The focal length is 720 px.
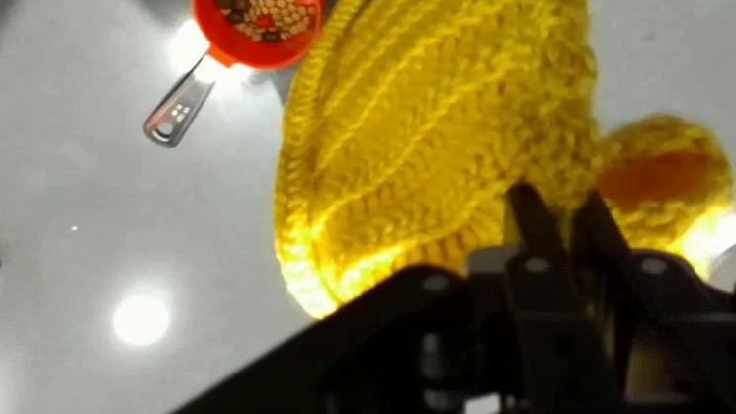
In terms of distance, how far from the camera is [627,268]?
0.127 metres

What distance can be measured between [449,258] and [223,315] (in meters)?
0.322

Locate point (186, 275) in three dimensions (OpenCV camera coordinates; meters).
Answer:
(-0.109, 0.041, 0.454)

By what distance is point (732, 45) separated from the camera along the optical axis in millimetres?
417

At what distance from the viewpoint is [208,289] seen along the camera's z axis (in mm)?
460

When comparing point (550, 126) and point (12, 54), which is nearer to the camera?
point (550, 126)

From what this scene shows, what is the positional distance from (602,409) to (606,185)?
9.7 centimetres

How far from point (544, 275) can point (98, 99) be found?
0.338 m

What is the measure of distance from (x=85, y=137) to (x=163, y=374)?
0.164 meters

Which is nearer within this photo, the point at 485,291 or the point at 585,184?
the point at 485,291

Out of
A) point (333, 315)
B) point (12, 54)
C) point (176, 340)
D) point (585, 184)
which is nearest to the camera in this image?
point (333, 315)

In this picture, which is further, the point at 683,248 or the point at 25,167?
the point at 25,167

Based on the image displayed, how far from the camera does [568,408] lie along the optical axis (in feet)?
0.279

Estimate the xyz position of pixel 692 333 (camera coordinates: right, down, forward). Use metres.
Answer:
(0.045, 0.018, 0.099)

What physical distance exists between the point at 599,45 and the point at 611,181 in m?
0.266

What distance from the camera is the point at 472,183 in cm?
17.2

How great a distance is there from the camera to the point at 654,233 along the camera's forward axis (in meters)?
0.165

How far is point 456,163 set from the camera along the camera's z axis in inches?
6.99

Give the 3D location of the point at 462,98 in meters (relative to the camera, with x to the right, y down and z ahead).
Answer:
(0.024, -0.028, 0.181)

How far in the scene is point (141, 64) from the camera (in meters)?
0.397

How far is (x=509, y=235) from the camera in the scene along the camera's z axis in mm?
157

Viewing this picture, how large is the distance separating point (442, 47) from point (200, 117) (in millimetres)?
248

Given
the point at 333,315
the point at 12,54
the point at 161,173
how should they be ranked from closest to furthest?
the point at 333,315, the point at 12,54, the point at 161,173
